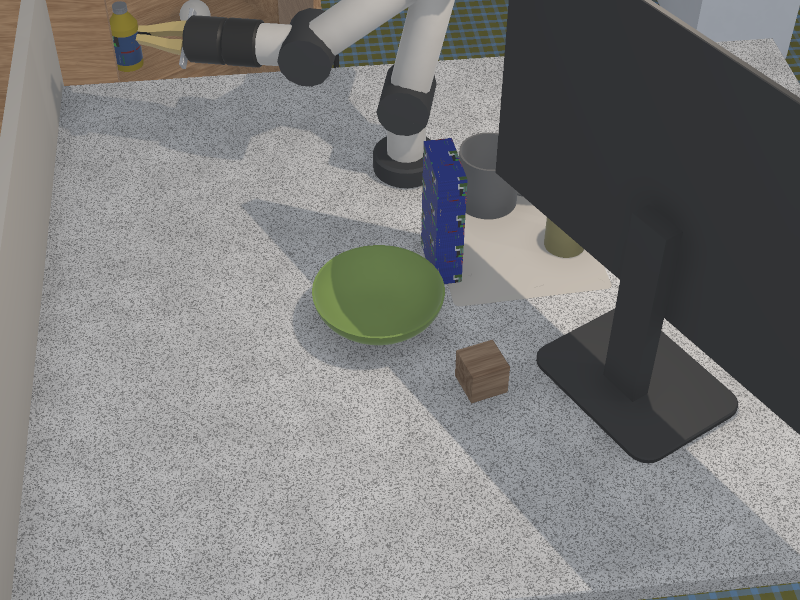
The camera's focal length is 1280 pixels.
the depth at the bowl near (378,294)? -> 172 centimeters
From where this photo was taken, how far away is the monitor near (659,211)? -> 142 centimeters
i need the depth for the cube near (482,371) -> 156 centimeters
